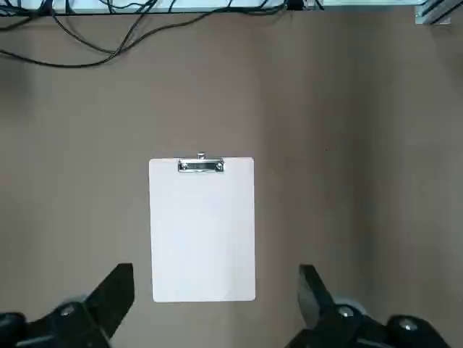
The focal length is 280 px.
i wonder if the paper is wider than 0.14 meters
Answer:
yes
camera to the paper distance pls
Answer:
0.603 meters from the camera.
